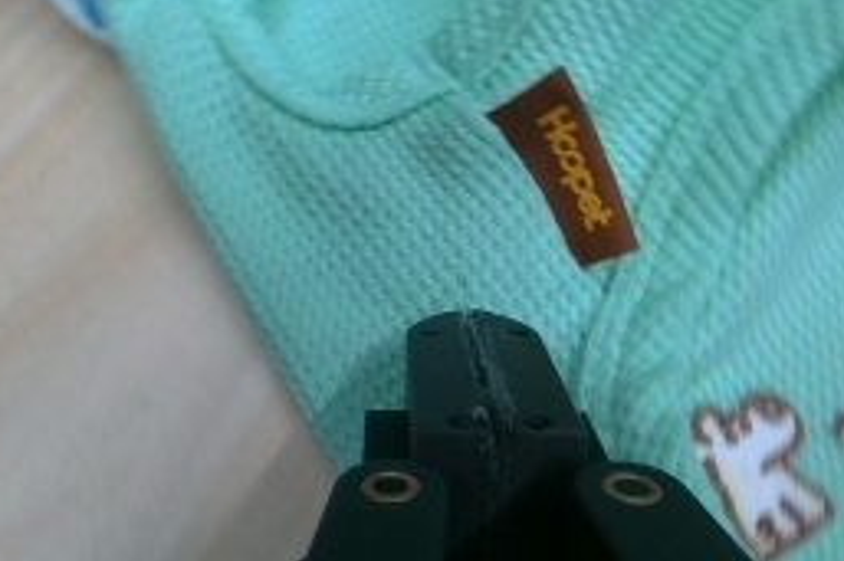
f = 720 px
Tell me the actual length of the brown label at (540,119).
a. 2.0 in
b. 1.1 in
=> b. 1.1 in
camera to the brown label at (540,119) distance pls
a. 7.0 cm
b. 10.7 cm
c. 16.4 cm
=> b. 10.7 cm
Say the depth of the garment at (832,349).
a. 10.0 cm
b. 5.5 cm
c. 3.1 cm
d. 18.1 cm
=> a. 10.0 cm
